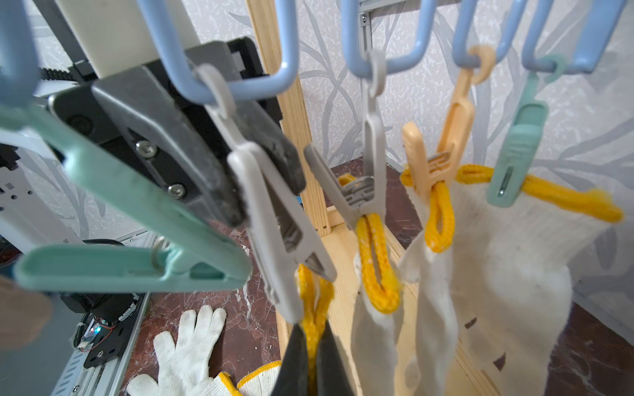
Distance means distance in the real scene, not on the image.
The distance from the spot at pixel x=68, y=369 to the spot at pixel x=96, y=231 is 0.415 metres.
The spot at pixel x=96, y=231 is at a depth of 0.708 metres.
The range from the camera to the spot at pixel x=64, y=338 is 0.481 metres.
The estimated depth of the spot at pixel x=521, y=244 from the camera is 0.125 metres.
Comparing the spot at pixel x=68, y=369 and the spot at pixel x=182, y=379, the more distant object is the spot at pixel x=68, y=369.
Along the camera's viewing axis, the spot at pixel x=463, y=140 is 0.100 metres out.
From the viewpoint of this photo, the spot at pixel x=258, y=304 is 0.433 metres away.
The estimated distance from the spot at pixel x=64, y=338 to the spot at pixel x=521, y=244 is 0.783 metres.
